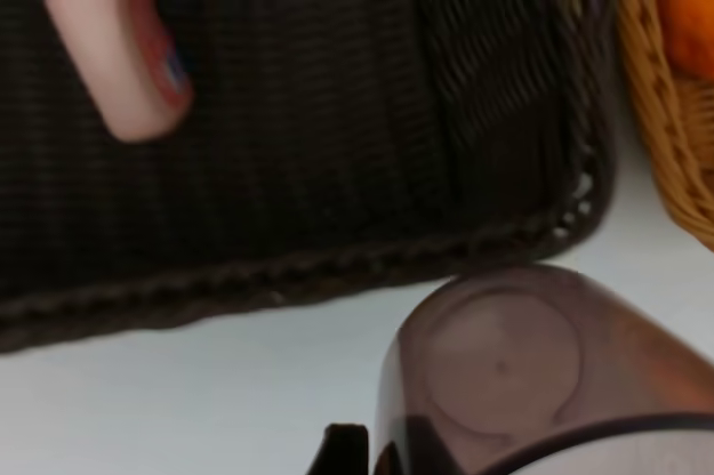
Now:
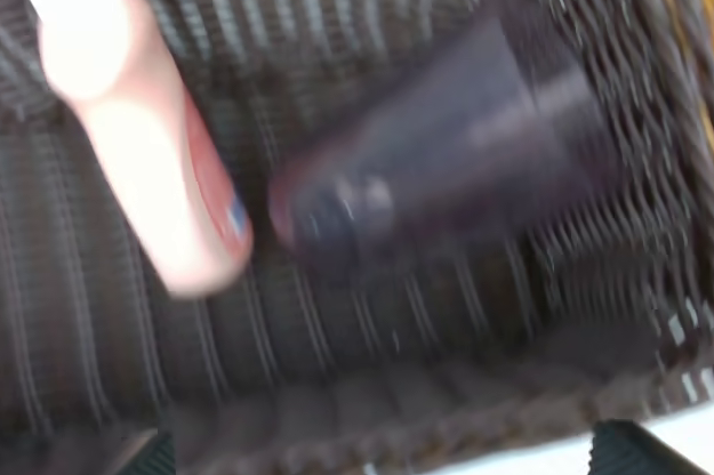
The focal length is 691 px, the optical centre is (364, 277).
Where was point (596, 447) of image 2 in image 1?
on the gripper
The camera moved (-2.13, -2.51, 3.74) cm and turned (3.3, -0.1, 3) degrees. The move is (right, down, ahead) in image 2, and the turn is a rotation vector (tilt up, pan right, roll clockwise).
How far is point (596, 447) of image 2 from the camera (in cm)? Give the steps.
Match in image 1: it moves with the camera, so can't triangulate
Estimated depth ~ 11.7 cm
